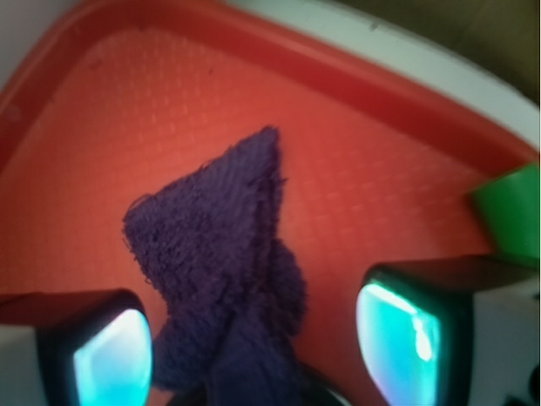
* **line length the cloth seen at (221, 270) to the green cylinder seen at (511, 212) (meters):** 0.113
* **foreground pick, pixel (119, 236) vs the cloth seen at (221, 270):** cloth seen at (221, 270)
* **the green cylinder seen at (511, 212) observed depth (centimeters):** 10.0
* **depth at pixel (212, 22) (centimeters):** 13.8
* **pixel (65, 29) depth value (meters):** 0.137
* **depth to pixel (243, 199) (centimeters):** 10.9
